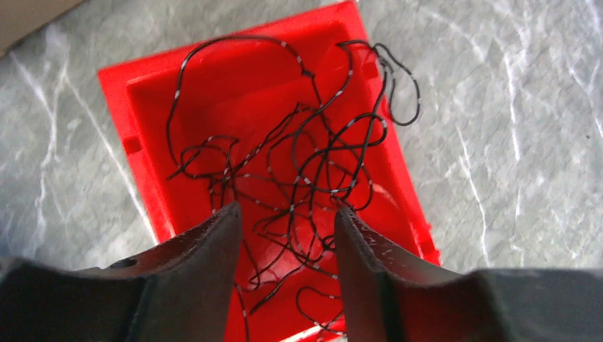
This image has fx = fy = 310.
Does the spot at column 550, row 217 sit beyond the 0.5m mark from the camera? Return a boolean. false
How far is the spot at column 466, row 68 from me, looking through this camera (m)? about 0.234m
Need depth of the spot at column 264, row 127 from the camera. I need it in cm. about 21.1cm
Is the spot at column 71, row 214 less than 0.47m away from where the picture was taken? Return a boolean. true
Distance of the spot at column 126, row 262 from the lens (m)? about 0.078m
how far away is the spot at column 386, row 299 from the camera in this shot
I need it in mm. about 65mm
